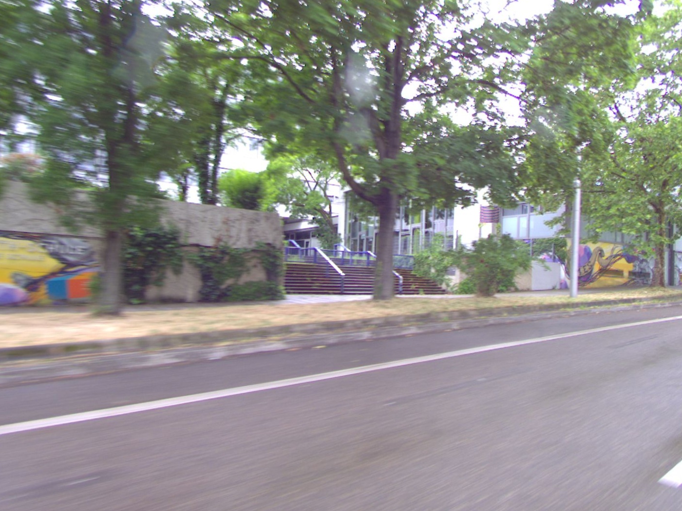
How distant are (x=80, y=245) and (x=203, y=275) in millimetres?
4100

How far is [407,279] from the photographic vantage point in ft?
89.0

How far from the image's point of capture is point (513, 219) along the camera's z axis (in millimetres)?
33257

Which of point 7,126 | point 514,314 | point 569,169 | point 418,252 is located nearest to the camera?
point 7,126

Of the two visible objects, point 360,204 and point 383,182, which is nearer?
point 383,182

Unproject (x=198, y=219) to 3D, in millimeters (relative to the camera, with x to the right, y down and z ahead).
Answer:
(-5290, -1272, 17938)

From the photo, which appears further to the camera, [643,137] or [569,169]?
[643,137]

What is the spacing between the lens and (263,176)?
21319mm

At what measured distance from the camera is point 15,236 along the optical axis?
14.9 metres

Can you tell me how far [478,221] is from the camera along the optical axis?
33.2 metres

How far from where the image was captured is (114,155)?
909 centimetres

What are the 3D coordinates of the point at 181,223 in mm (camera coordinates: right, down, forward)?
(-5778, -1110, 17615)

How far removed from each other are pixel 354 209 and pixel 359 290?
7.33 m

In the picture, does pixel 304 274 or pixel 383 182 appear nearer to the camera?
pixel 383 182

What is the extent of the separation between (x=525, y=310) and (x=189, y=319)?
31.7ft

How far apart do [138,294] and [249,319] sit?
9.04 metres

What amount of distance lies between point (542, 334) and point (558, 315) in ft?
13.1

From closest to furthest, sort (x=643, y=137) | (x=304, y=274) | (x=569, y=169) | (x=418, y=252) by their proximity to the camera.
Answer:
(x=569, y=169) < (x=643, y=137) < (x=304, y=274) < (x=418, y=252)

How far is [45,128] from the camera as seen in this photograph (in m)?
7.54

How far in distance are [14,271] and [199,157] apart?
780 centimetres

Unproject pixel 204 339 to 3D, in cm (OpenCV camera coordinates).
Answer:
(-225, 134, 796)

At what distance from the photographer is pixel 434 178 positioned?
56.6ft

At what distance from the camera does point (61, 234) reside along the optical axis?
15547mm
